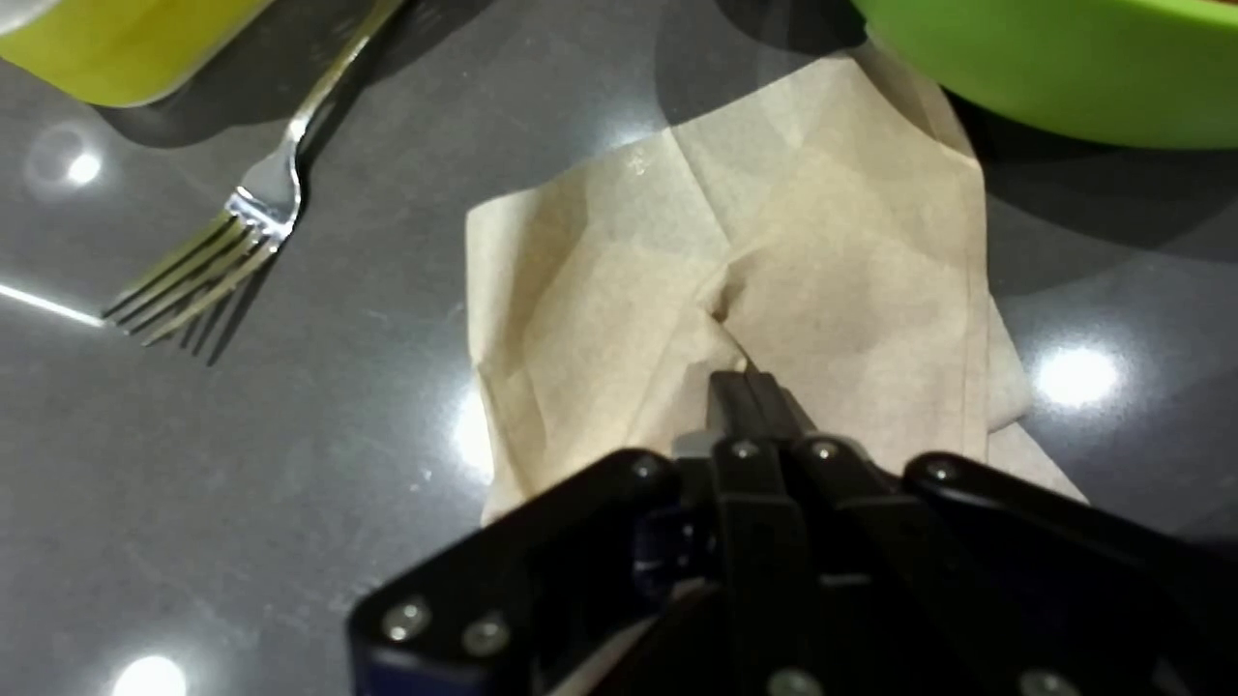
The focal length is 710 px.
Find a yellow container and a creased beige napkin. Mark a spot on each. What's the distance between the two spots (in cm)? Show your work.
Yellow container: pixel (118, 51), depth ≈ 21.0 cm
Creased beige napkin: pixel (762, 240), depth ≈ 19.8 cm
Offset across the image ≈ 19.7 cm
Depth offset = 21.0 - 19.8 = 1.2 cm
Distance = √(offset across the image² + depth offset²) = √(19.7² + 1.2²) = 19.7 cm
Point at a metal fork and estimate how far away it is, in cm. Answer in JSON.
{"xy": [229, 249], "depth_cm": 22.7}
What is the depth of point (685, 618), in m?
0.09
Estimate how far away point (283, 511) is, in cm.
20.9
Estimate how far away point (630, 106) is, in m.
0.22
